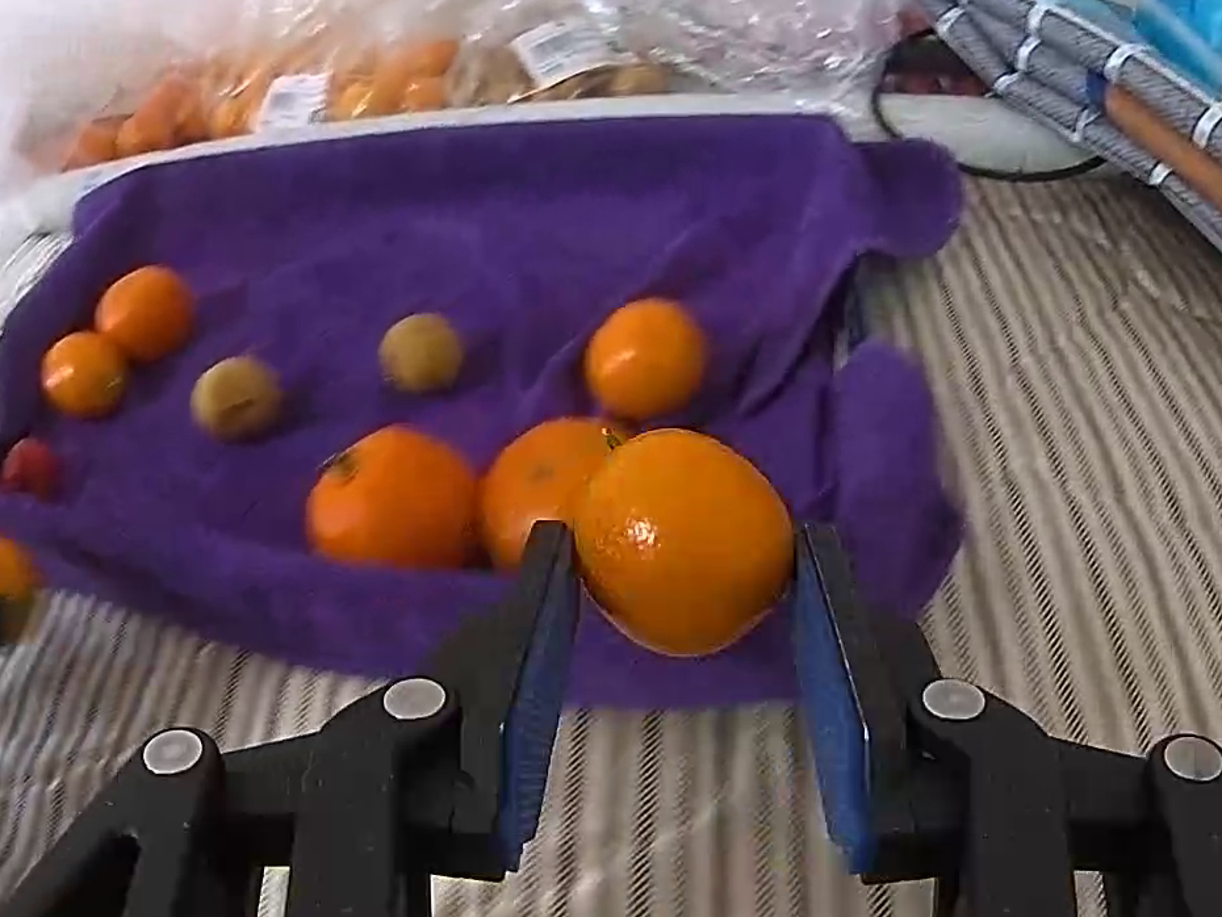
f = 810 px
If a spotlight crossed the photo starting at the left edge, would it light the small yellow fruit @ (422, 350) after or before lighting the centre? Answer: before
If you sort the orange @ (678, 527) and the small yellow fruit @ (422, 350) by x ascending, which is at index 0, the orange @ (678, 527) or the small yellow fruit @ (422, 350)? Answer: the small yellow fruit
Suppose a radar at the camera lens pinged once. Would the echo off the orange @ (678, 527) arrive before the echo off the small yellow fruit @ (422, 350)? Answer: yes
